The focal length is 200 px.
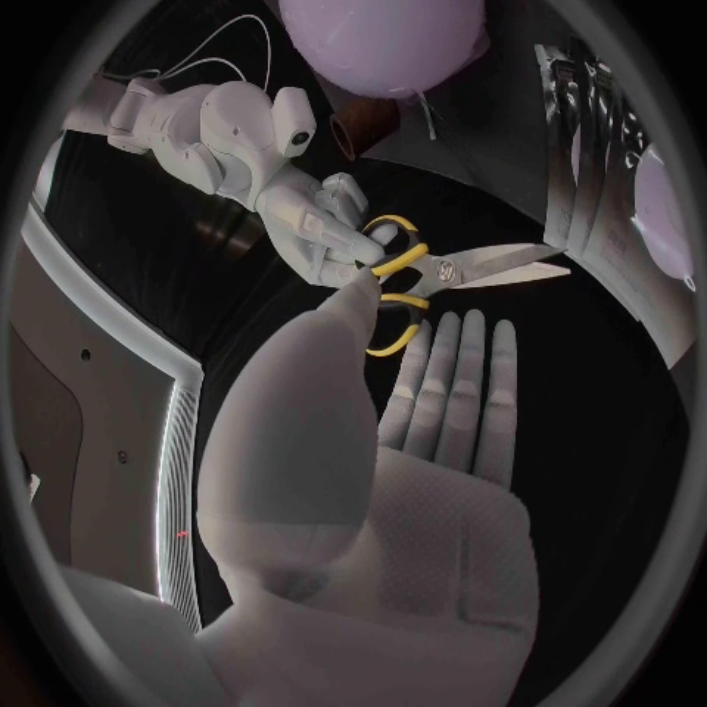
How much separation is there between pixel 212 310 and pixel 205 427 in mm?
649

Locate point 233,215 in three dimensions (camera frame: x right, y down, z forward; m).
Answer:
(-0.720, -0.650, 0.946)

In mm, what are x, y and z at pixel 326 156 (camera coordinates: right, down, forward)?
(-170, -900, 929)

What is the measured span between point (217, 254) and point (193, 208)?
0.276m

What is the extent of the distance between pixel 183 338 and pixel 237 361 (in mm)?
662

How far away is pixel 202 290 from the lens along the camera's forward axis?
1095mm

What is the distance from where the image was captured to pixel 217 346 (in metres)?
1.302

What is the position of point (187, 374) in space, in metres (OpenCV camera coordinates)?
(-1.268, 0.127, 1.197)

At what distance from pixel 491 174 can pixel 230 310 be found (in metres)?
1.515

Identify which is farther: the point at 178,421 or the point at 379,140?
the point at 178,421

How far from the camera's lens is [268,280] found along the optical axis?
1.194m

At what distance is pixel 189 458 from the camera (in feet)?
3.108

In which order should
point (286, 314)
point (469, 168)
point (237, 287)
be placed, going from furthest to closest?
point (237, 287)
point (286, 314)
point (469, 168)

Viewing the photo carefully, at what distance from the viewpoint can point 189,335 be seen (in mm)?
1203

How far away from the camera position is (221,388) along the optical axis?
1060 mm

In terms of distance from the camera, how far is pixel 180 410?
103.5 centimetres

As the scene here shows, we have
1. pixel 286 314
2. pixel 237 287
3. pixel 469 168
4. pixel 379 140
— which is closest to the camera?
pixel 469 168

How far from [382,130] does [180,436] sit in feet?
5.122

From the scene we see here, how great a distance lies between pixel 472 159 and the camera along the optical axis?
19.6 cm

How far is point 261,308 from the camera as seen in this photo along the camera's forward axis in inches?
43.49

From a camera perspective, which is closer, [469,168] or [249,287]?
[469,168]

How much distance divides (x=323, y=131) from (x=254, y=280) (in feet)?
2.823

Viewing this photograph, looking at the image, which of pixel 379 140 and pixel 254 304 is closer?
pixel 379 140
